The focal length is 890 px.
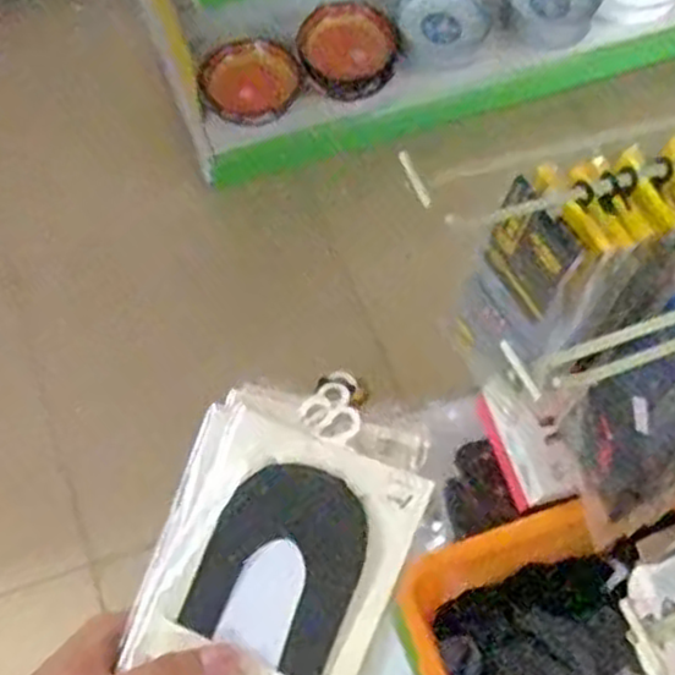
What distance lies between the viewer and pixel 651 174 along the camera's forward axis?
22.05 inches

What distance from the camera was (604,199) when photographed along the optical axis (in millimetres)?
557

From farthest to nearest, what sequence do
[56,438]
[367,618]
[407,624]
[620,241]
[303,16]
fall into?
[56,438]
[303,16]
[407,624]
[620,241]
[367,618]

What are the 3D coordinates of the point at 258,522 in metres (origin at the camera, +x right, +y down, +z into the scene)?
(-0.033, 0.079, 0.369)

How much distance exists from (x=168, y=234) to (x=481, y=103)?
670 mm

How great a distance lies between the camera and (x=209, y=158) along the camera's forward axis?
66.98 inches

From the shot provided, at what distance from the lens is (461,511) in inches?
35.86

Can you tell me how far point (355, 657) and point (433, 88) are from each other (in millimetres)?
1557

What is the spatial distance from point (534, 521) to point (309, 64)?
1.118 metres

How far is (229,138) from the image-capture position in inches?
66.92

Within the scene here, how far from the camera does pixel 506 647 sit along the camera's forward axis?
2.791 ft

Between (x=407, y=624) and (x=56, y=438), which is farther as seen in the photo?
(x=56, y=438)

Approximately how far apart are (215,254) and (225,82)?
328 millimetres

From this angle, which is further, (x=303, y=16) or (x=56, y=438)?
(x=56, y=438)

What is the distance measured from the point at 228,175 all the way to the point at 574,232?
127.7cm

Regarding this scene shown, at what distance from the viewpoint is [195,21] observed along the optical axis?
58.50 inches

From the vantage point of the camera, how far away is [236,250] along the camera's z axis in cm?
178.8

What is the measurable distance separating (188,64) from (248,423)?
133.7 cm

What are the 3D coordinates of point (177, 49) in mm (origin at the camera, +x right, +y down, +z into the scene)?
(-277, -496, 1586)

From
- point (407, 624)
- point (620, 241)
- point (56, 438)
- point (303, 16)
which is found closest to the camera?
point (620, 241)

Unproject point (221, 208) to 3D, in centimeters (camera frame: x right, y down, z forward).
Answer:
(-22.8, -25.1, 177.0)

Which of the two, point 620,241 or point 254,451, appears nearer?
point 254,451

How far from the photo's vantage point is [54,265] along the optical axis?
1.758m
